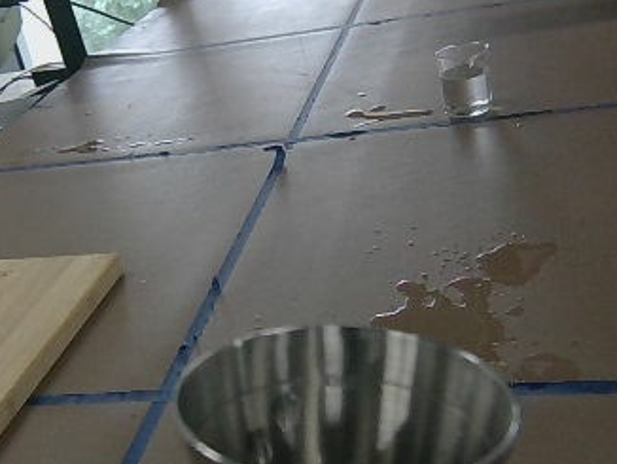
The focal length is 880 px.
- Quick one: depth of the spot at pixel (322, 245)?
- 26.2 inches
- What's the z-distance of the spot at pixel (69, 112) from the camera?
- 43.5 inches
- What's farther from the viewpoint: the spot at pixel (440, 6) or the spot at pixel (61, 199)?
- the spot at pixel (440, 6)
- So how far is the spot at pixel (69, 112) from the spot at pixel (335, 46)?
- 13.9 inches
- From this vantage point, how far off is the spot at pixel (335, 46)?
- 45.2 inches
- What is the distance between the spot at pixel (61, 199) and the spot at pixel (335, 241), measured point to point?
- 12.5 inches
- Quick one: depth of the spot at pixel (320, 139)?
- 33.9 inches
